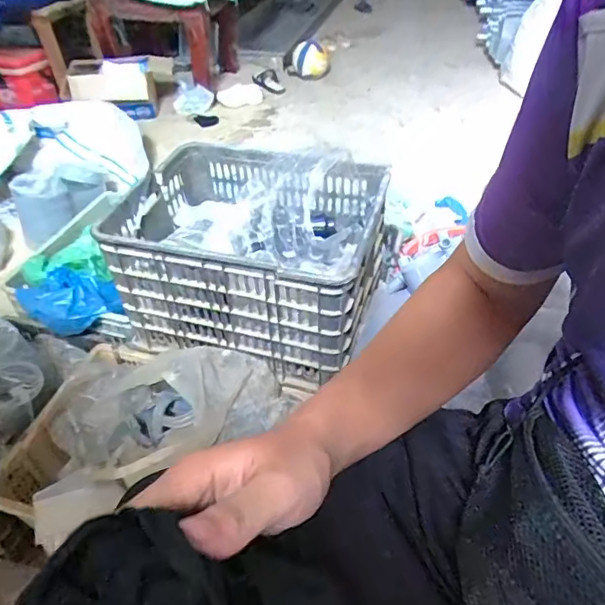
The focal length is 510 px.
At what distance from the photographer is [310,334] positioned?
2.774 feet

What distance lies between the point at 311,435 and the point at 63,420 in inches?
32.15

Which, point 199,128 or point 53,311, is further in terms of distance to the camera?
point 199,128

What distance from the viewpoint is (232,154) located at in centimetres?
107.6

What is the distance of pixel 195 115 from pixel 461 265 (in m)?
2.587

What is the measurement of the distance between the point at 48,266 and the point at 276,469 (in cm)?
110.4

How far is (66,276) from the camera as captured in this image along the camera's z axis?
1.139 m

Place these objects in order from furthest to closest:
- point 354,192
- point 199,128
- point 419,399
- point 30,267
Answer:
point 199,128
point 30,267
point 354,192
point 419,399

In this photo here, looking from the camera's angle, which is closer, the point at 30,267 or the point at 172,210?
the point at 172,210

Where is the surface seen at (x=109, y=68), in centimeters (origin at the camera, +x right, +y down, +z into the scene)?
(-91.8, -111.2, 242.5)

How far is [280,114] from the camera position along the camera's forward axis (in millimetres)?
2790

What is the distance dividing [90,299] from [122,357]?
16.1 cm

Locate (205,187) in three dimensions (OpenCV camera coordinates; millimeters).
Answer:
(-211, -251, 1115)

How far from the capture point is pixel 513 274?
1.242 feet

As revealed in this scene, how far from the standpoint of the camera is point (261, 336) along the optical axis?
2.918 feet

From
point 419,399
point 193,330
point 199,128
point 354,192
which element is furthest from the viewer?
point 199,128

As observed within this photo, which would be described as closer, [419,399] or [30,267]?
[419,399]

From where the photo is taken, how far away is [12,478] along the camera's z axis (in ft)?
2.800

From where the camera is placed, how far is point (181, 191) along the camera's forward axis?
3.499 feet

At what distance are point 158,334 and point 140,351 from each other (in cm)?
7.4

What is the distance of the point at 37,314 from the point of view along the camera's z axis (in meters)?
1.088

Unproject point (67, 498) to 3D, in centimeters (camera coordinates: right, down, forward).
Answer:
(-35.1, 29.2, 76.3)

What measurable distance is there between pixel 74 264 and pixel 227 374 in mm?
574
